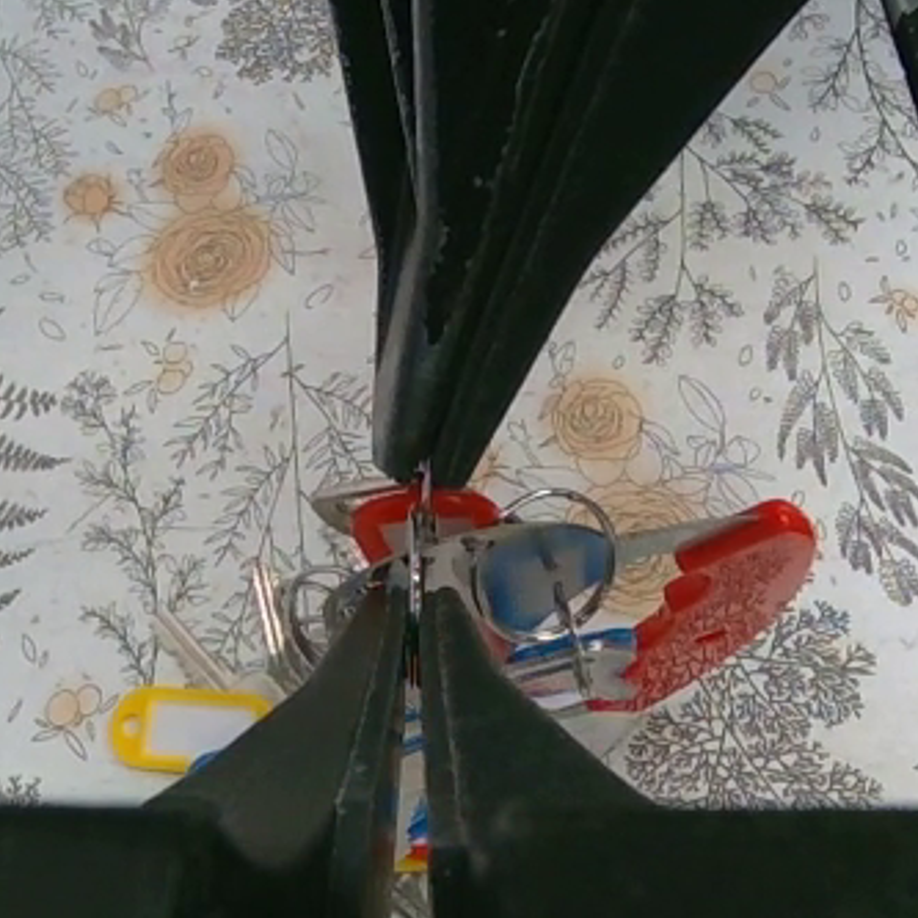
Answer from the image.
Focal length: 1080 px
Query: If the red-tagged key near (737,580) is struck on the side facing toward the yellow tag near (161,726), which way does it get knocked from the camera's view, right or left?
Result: right
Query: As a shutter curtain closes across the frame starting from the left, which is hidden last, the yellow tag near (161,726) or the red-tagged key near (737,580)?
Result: the red-tagged key
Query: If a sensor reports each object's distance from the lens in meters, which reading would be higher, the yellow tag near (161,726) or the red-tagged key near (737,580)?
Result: the yellow tag
